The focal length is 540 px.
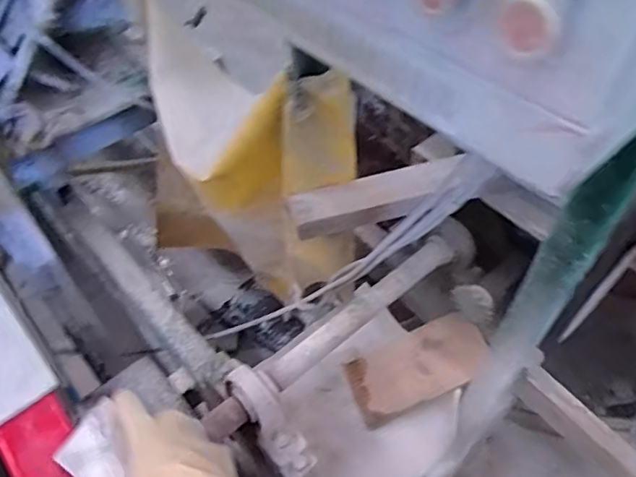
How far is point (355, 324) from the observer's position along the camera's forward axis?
807mm

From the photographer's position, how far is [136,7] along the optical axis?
1107mm

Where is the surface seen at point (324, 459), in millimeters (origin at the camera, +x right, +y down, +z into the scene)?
(11, 368, 900)

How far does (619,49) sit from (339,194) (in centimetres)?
59.0

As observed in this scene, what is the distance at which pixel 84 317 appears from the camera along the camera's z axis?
1.03m

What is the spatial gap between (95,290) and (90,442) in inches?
39.32

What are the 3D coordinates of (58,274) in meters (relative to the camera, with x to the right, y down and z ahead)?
(-0.463, 0.065, 0.966)

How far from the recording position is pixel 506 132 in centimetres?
28.5

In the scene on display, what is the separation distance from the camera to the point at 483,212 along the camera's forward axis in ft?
2.83

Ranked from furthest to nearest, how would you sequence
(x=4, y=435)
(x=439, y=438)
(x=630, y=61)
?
(x=439, y=438) > (x=4, y=435) > (x=630, y=61)

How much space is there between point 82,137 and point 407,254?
2.192 feet

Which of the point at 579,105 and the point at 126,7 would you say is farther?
the point at 126,7

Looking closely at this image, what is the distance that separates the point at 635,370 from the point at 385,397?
34.94 inches

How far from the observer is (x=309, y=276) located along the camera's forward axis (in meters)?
1.17

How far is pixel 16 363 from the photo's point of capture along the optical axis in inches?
23.87

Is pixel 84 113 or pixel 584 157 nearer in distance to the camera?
pixel 584 157

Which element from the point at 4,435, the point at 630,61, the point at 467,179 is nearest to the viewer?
the point at 630,61

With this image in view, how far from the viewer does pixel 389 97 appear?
1.100 ft

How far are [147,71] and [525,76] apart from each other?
93.7cm

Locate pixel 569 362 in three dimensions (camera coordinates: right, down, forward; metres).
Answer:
(0.726, 0.358, 1.560)

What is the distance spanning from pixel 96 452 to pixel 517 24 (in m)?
0.53

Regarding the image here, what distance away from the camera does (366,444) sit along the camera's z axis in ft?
2.98

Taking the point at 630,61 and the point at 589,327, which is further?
the point at 589,327
